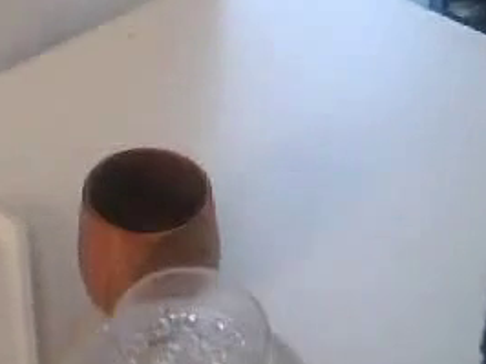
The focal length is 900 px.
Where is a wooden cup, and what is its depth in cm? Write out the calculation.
Pixel: (147, 214)
Opposite edges: (78, 248), (211, 191)
Apparent span = √((211 - 78)² + (248 - 191)²) = 145 px
Physical span ≈ 7.3 cm
Distance = focal length · physical span / apparent span = 900 · 7.3 / 145 = 45.3 cm
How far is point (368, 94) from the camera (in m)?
0.650
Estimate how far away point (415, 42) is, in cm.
70.3
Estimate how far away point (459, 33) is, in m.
0.710
